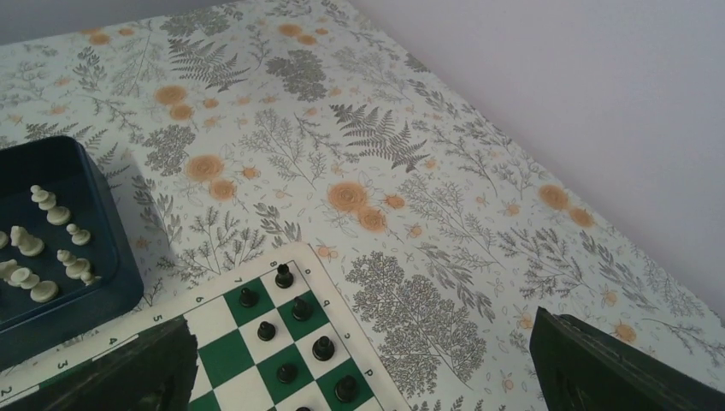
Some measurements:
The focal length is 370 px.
lateral move to align with the board at <240, 360>: 112 millimeters to the left.
fingertip distance (the floral cloth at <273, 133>): 422 millimeters.
